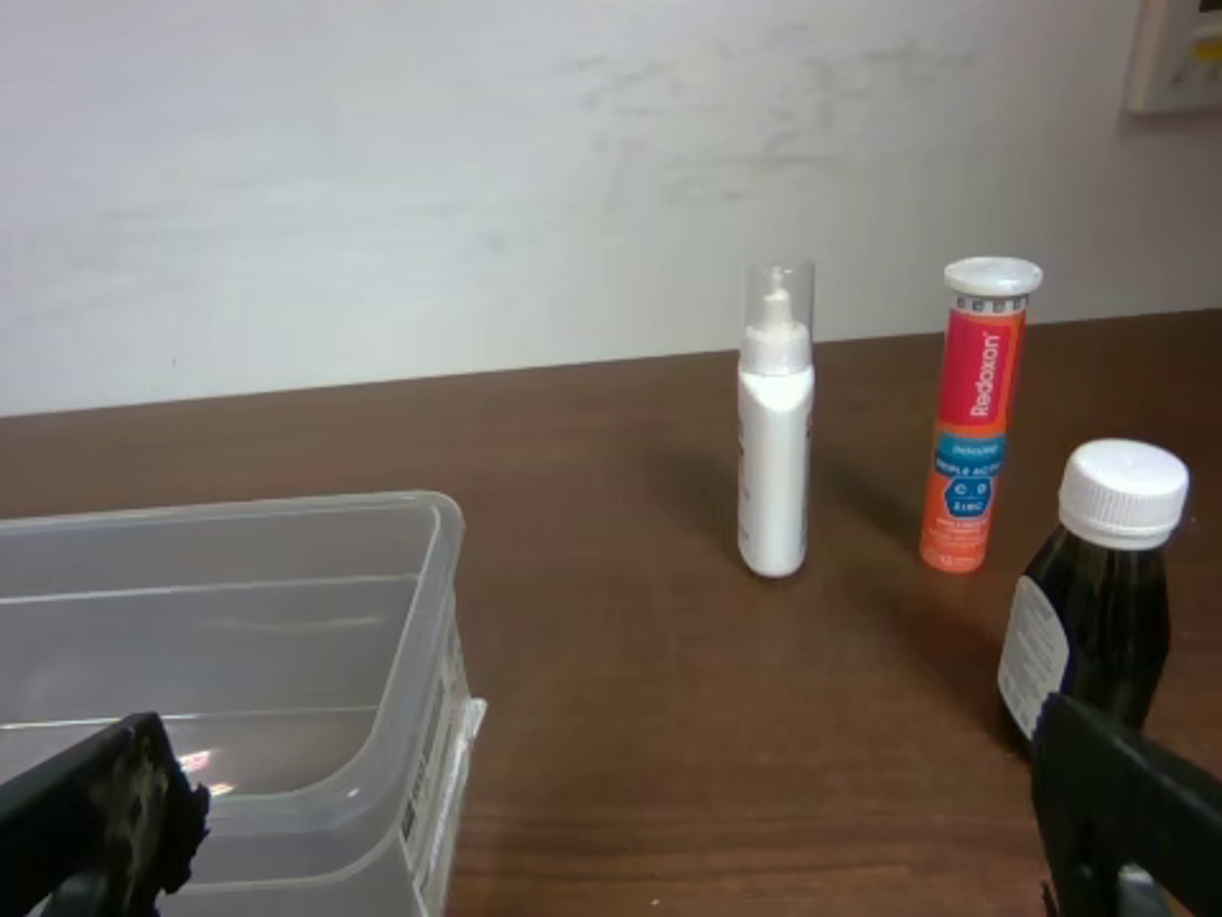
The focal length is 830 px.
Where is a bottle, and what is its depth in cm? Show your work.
Pixel: (772, 370)
Edge pixels: (739, 420), (810, 420)
Size in pixels = 810 - 739 = 71 px
Physical size ≈ 2.9 cm
Depth = focal length * physical size / size in pixels = 830 * 2.9 / 71 = 33.9 cm
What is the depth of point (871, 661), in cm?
33.2
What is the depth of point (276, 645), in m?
0.319
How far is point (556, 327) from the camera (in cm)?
61.0
